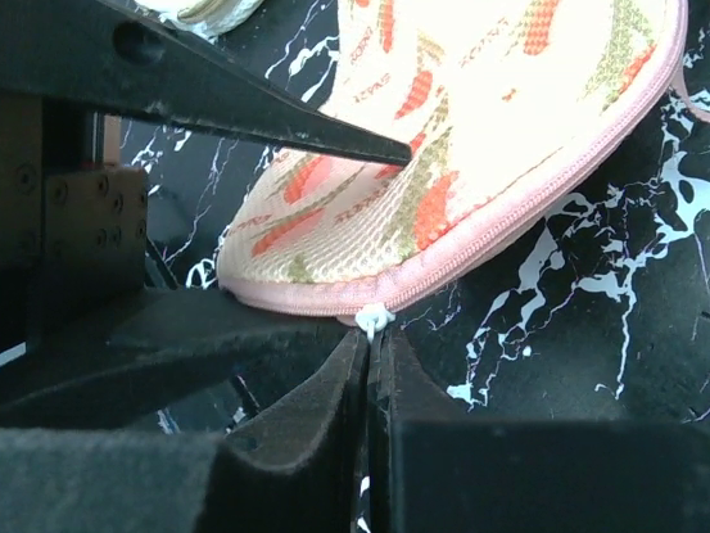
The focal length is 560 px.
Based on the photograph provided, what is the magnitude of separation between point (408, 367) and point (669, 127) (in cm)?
18.0

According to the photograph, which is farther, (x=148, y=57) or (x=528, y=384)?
(x=528, y=384)

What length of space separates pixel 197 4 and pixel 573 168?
0.360m

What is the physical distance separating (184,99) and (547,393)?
191mm

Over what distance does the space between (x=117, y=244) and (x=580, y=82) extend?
136 millimetres

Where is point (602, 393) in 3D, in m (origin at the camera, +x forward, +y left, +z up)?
(0.222, -0.103, -0.053)

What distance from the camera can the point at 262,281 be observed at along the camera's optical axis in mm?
161

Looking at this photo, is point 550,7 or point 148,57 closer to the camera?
point 148,57

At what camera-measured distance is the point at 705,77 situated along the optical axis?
21.4 centimetres

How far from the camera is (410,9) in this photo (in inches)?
8.65

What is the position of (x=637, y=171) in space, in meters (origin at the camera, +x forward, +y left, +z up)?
(0.226, -0.120, 0.040)

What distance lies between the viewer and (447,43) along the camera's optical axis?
8.00 inches

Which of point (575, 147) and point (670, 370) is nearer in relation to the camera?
point (575, 147)

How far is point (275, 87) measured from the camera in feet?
0.442

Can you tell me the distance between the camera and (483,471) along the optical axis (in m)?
0.032

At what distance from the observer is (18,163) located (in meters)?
0.124

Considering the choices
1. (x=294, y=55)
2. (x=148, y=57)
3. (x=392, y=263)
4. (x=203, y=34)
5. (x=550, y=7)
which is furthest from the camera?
(x=203, y=34)

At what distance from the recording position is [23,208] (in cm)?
12.8

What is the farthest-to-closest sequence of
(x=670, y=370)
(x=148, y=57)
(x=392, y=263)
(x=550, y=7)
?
(x=670, y=370), (x=550, y=7), (x=392, y=263), (x=148, y=57)

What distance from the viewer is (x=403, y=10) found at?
0.222 meters

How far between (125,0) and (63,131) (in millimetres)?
470

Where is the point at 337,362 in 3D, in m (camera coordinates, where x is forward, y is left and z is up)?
(0.114, 0.003, -0.020)

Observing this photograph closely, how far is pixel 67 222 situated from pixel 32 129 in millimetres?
26
